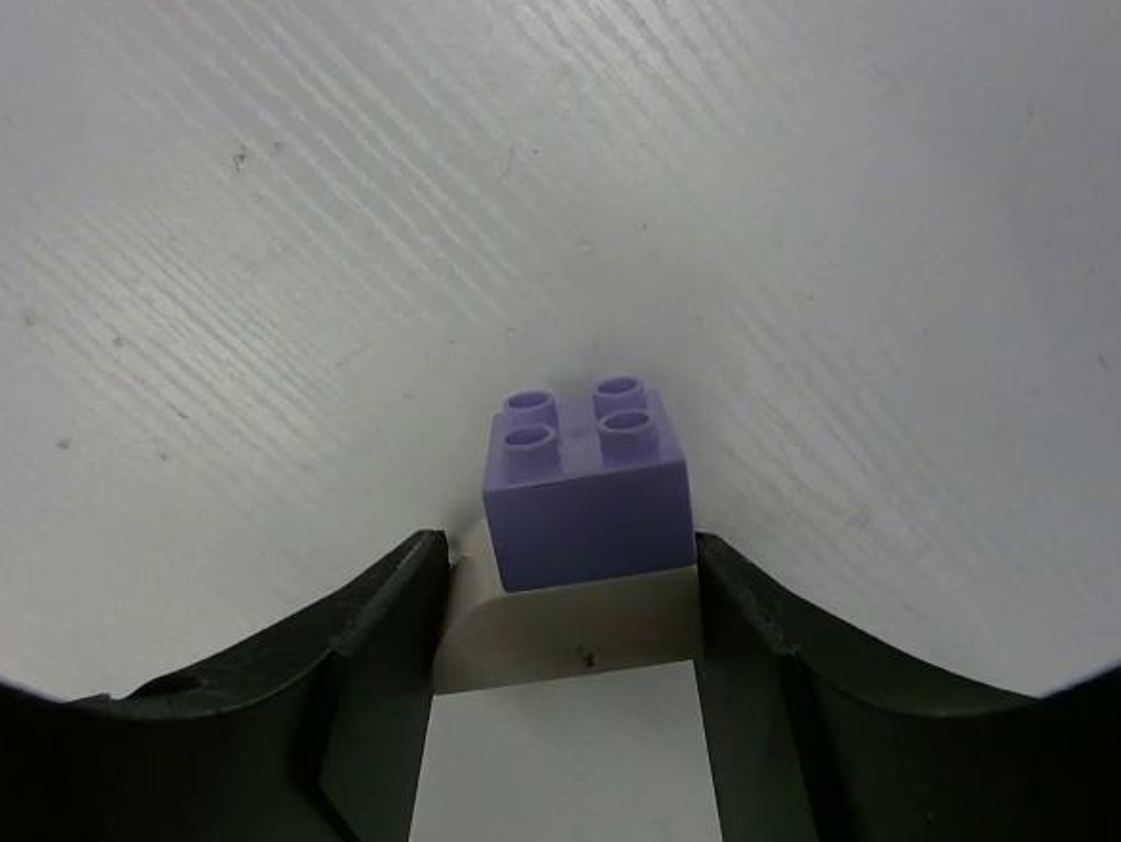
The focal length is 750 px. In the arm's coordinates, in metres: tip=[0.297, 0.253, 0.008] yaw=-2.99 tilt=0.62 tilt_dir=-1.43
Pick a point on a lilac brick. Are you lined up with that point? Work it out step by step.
Lilac brick: pixel (589, 491)
Where the gripper would land if lowered vertically: (563, 548)
Error right in the image ≈ 0.004 m
Error up in the image ≈ 0.023 m
Image right, in the arm's axes = (cos(yaw), sin(yaw)) = (cos(-2.99), sin(-2.99)) = (-0.989, -0.151)
Image up, in the arm's axes = (-sin(yaw), cos(yaw)) = (0.151, -0.989)
Move = error right × image right + error up × image up = 0.004 × (-0.989, -0.151) + 0.023 × (0.151, -0.989) = (0.000, -0.023) m
New position = tip + move = (0.297, 0.253) + (0.000, -0.023) = (0.297, 0.230) m
Length of the move = √(0.000² + (-0.023)²) = 0.023 m
Lined up (within 0.02 m)? 0.023 ≥ 0.02, so no
